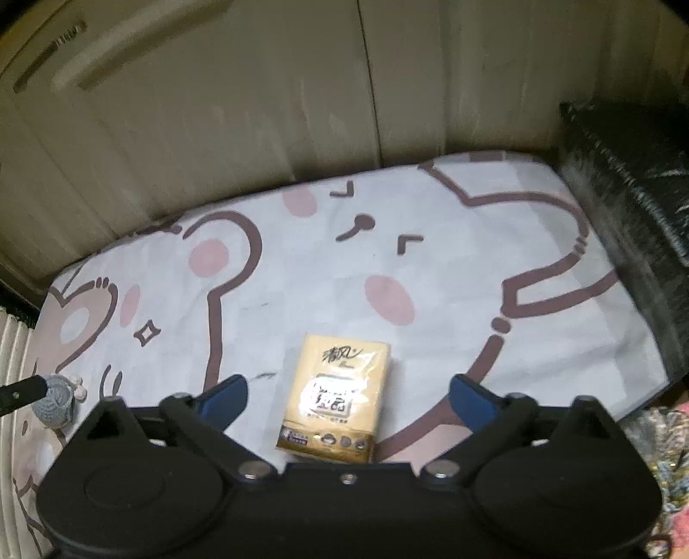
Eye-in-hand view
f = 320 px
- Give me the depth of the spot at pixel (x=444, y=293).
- approximately 8.9 inches
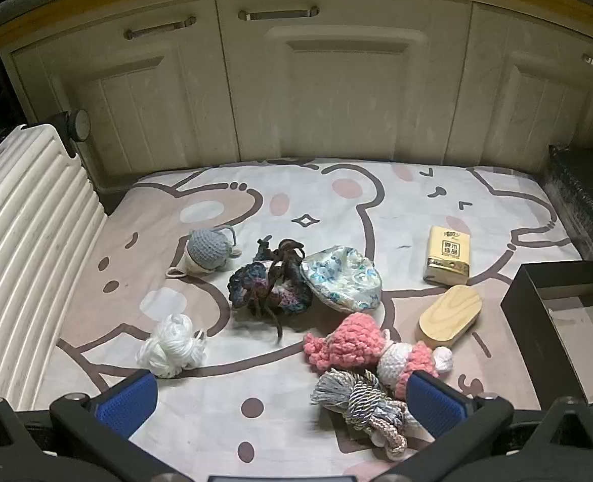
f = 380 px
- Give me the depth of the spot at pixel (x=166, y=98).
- approximately 21.2 inches
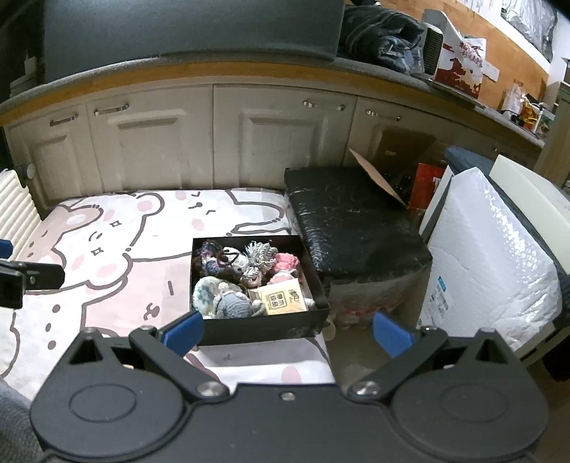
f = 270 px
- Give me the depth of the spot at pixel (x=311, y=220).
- approximately 20.2 inches
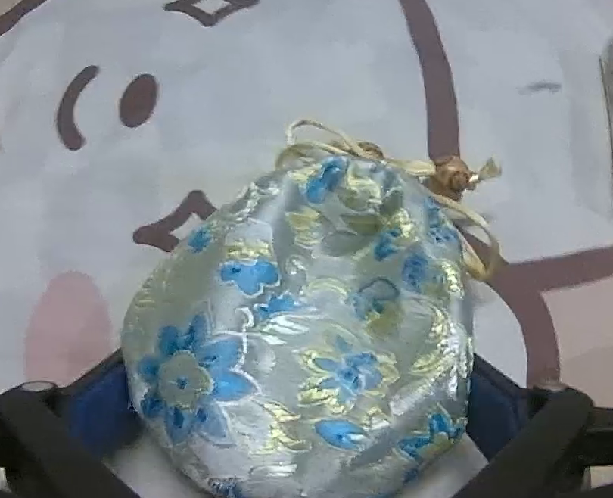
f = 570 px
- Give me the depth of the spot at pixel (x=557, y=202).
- approximately 7.3 inches
